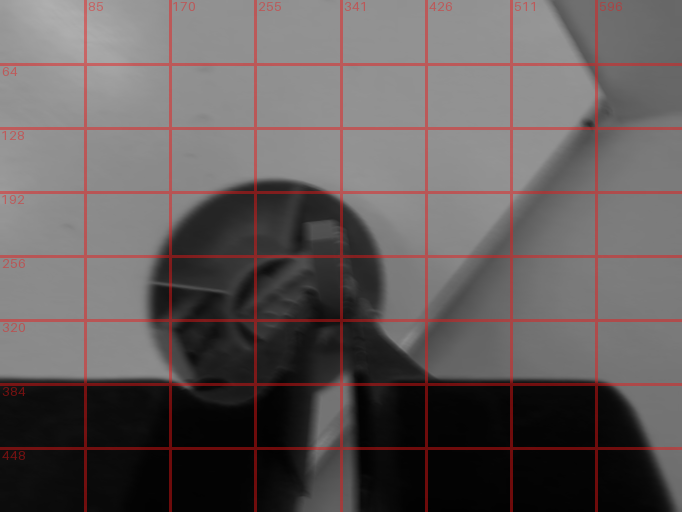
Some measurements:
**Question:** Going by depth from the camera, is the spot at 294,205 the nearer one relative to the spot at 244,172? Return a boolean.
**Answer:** true

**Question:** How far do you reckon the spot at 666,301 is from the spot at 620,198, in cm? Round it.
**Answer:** roughly 13 cm

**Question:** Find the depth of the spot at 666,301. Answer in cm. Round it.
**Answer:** roughly 30 cm

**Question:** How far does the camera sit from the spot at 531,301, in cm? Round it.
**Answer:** roughly 38 cm

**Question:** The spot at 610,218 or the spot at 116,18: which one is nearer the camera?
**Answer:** the spot at 116,18

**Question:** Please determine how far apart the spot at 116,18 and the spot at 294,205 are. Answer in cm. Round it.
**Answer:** roughly 18 cm

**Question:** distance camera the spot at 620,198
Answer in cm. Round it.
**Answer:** roughly 39 cm

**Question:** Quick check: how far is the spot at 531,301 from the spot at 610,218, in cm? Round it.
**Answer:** roughly 11 cm

